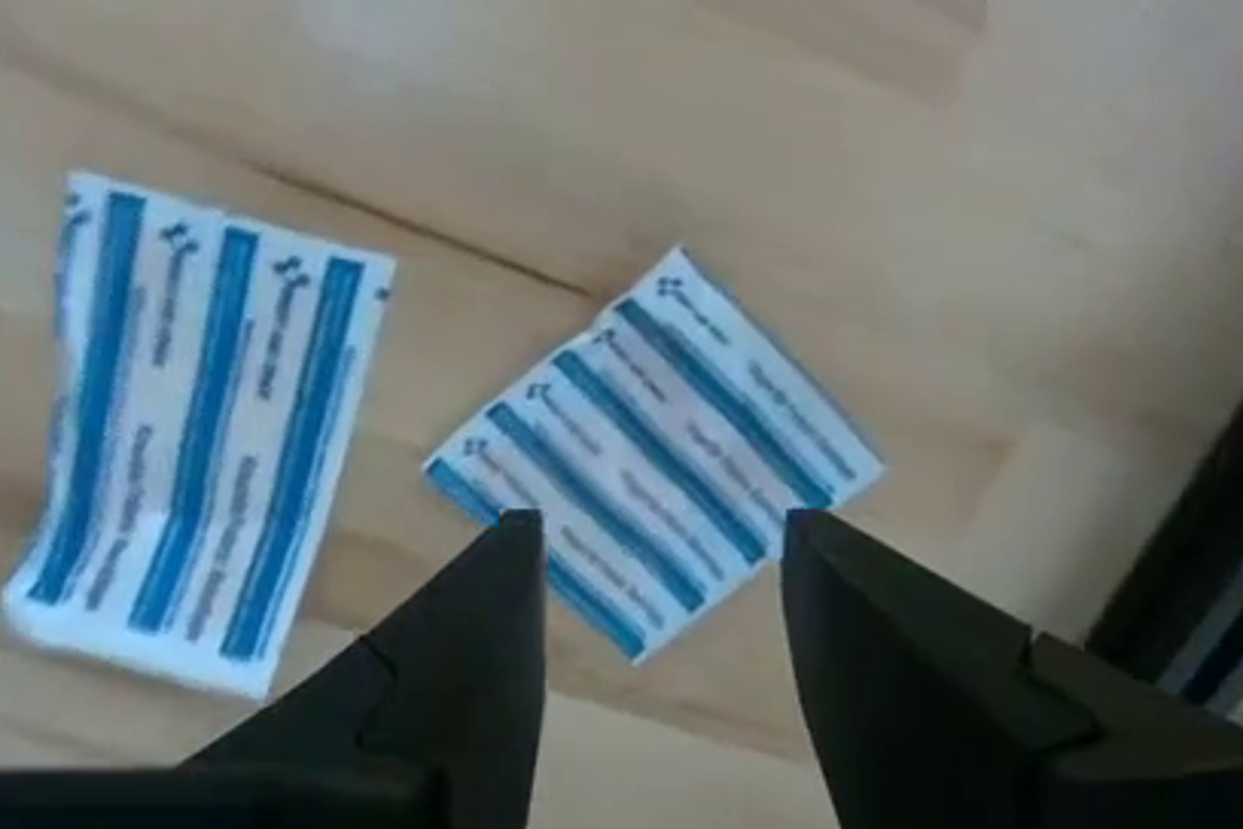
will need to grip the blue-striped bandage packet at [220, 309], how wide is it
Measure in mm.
approx. 51 mm
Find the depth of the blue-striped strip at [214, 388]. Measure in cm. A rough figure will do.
approx. 18 cm
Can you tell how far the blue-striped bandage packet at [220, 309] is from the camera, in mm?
approx. 174 mm
